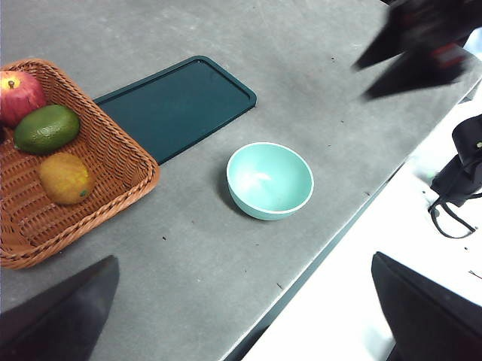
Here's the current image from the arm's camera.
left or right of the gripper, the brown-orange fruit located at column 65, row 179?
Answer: left
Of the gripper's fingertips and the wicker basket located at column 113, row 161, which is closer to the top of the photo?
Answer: the wicker basket located at column 113, row 161
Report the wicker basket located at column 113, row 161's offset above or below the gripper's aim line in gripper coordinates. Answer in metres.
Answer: 0.066 metres down
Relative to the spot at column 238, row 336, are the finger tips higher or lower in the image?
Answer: higher
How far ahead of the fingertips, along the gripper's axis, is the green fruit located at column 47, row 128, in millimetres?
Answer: 327 millimetres
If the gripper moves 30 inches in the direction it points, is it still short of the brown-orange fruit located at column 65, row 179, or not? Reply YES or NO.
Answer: NO
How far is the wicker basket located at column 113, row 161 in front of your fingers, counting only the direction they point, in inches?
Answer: 13.2 inches
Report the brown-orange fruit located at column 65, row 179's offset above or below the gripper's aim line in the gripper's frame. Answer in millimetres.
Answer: 67 millimetres down
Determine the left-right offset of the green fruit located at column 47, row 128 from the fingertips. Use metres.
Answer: 0.255 metres left
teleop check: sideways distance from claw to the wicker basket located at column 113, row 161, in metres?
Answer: 0.180 metres left
